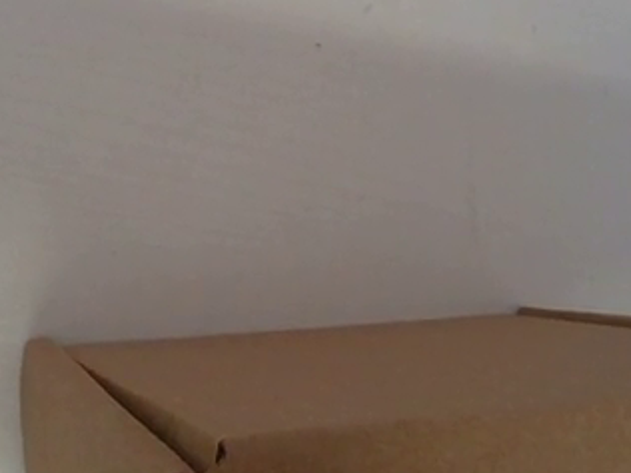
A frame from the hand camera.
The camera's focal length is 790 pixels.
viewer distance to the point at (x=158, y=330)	0.190 m
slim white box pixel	No slim white box visible
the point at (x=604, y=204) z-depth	0.261 m
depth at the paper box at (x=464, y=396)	0.130 m
